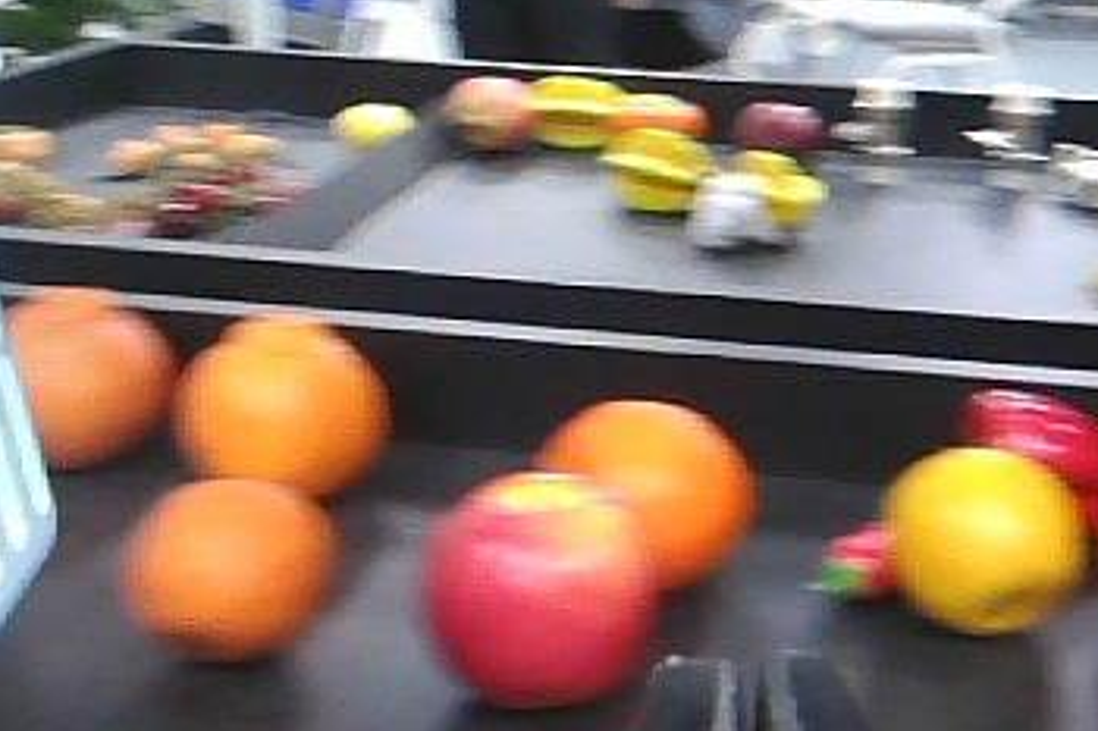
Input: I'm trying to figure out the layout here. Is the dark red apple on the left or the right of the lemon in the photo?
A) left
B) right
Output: A) left
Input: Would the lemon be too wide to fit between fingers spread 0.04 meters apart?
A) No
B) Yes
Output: B) Yes
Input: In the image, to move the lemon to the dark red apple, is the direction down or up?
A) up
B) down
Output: A) up
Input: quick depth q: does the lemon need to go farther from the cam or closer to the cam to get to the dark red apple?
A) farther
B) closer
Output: A) farther
